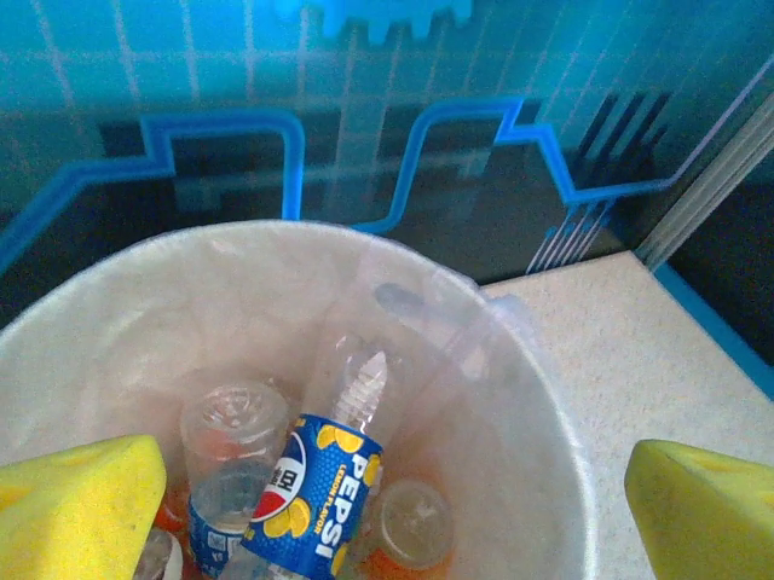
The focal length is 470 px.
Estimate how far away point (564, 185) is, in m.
0.59
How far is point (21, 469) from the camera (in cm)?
7.5
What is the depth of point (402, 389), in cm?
31.2
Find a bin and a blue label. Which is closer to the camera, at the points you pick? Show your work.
Bin: at (191, 308), depth ≈ 28.2 cm
Blue label: at (307, 514), depth ≈ 24.6 cm
Depths: 24.6 < 28.2
Closer to the camera: blue label
